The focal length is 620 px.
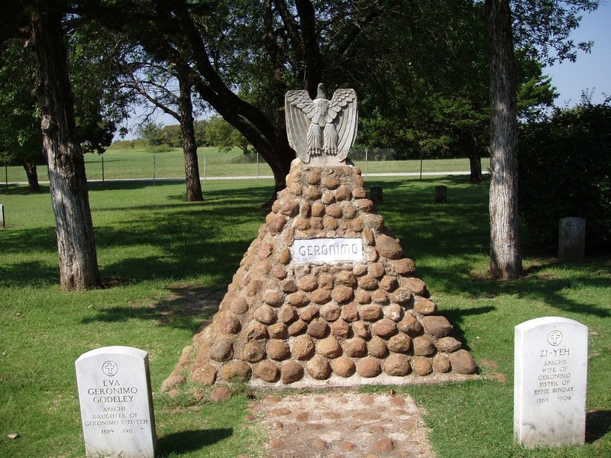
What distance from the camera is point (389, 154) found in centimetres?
6028

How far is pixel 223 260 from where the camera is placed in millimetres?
12242

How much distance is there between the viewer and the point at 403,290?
623 centimetres

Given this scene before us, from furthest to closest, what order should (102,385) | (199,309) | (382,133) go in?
1. (382,133)
2. (199,309)
3. (102,385)

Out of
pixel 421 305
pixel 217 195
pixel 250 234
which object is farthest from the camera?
pixel 217 195

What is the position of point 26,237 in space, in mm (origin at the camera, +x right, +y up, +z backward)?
(-6965, -200, -15508)

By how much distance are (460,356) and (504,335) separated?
4.87 ft

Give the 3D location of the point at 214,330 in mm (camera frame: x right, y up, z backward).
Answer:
(-932, -1033, -6344)

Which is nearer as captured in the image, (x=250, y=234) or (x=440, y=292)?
(x=440, y=292)

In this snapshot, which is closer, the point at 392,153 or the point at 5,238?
the point at 5,238

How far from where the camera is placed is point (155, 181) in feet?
133

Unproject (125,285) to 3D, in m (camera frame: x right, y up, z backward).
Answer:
(-3.01, -0.94, -10.39)

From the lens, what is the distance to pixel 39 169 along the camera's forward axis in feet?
183

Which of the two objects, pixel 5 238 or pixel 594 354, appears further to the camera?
pixel 5 238

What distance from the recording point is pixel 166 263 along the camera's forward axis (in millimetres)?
12117

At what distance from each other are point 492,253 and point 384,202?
11745mm

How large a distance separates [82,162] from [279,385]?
5815 millimetres

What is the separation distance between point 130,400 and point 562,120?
11.4m

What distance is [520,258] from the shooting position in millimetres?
10398

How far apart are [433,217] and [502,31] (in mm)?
8441

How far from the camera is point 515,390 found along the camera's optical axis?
4707 millimetres

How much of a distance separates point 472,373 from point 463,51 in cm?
1210

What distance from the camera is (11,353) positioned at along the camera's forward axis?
282 inches
